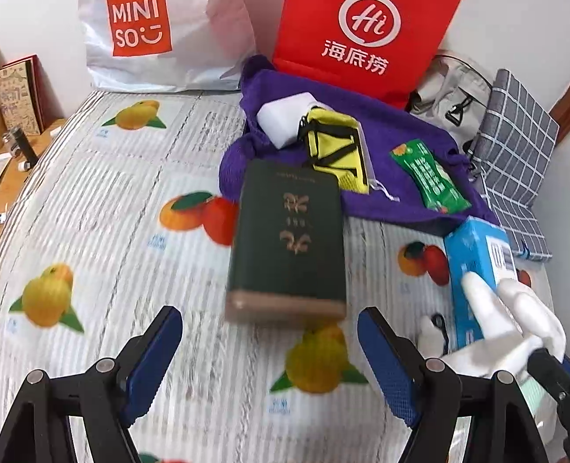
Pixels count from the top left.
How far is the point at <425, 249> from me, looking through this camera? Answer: approximately 0.290 meters
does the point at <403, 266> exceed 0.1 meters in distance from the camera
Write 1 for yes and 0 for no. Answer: 1
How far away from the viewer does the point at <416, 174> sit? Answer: approximately 0.326 meters
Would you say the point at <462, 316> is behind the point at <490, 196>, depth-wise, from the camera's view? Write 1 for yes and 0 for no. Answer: 0
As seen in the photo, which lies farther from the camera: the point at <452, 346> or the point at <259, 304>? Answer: the point at <452, 346>
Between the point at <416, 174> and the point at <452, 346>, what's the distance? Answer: approximately 0.221 meters
